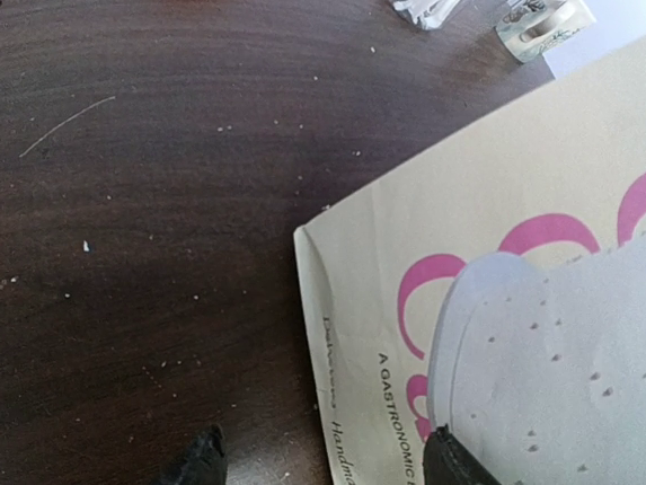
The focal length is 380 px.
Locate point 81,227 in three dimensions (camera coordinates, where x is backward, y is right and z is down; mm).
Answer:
(-136, -100, -7)

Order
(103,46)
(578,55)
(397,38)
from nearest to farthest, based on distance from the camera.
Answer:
(103,46), (397,38), (578,55)

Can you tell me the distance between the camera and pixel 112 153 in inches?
5.96

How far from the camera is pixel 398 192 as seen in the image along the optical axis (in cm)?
10.4

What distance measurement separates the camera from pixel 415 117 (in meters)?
0.274

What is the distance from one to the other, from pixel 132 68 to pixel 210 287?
0.123 meters

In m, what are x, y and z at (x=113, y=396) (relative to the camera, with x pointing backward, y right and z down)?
(-0.123, -0.082, 0.059)

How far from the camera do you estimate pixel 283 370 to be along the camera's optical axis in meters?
0.163

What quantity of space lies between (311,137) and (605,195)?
0.173 m

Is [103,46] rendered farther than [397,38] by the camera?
No

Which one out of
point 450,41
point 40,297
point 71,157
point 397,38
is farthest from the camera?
point 450,41

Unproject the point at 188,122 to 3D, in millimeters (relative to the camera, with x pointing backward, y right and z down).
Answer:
(-176, -67, -61)

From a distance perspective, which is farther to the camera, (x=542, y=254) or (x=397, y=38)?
(x=397, y=38)

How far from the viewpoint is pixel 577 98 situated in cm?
6.4

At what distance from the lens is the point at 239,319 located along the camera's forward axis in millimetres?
160

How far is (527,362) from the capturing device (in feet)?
0.229

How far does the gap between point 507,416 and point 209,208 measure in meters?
0.146

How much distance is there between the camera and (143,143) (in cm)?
16.1

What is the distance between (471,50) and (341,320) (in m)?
0.400

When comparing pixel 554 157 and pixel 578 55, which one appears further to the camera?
pixel 578 55

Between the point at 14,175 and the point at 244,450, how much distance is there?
0.510 feet

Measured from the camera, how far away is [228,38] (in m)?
0.207

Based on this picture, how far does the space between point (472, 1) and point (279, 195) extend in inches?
20.37
